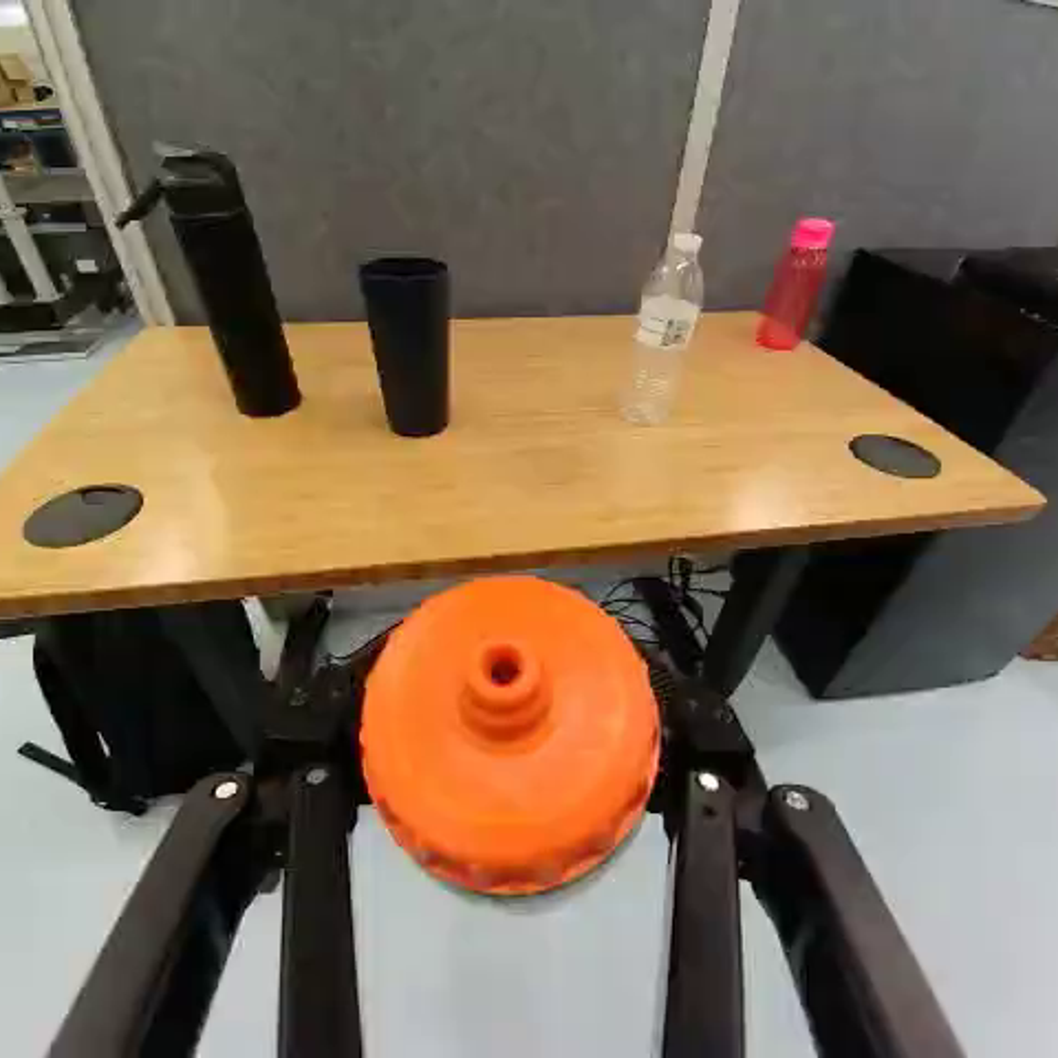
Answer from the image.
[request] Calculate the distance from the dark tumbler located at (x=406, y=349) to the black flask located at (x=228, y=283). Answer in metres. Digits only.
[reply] 0.191
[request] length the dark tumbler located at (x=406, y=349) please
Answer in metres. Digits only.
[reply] 0.184
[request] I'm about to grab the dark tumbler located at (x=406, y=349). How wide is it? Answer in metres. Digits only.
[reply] 0.076
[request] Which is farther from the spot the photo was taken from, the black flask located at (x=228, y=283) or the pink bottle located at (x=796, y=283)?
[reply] pink bottle
